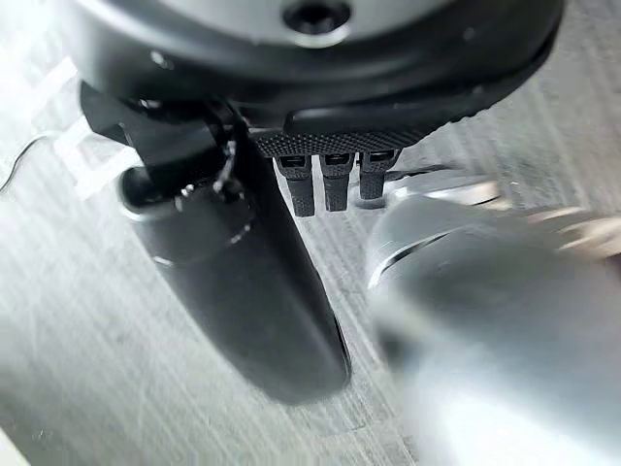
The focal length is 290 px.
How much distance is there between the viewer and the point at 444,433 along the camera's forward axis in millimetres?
111

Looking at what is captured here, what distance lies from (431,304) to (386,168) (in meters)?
0.072

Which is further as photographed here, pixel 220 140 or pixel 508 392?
pixel 508 392

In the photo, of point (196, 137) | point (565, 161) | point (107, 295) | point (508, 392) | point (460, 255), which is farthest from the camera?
point (107, 295)

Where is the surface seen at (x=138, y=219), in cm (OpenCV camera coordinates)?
(-3.6, -0.5, 6.2)

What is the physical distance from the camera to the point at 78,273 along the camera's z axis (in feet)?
2.753

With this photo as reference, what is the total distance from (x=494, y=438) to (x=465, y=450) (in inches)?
0.46

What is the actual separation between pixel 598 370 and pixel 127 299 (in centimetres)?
94.6

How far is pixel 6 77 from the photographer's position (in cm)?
73.8

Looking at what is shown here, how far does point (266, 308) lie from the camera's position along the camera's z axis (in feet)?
0.257

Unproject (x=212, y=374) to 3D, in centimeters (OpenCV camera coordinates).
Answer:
(-26.7, 36.2, 81.1)

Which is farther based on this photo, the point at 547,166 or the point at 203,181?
the point at 547,166

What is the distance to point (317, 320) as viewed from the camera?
0.089m

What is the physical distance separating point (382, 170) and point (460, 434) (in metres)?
0.105

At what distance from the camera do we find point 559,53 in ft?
1.618

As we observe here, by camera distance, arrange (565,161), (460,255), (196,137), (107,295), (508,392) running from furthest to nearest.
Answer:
(107,295) > (565,161) > (460,255) > (508,392) > (196,137)

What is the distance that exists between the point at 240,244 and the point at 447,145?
1.939ft

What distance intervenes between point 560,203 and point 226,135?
67.8cm

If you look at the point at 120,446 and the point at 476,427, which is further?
the point at 120,446

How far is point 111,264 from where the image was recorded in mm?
802

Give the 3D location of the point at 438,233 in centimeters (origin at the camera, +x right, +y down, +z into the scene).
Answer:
(8.2, -0.6, 18.7)

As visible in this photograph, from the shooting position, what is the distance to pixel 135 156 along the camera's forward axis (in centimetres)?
69.4

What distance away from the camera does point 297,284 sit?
81mm
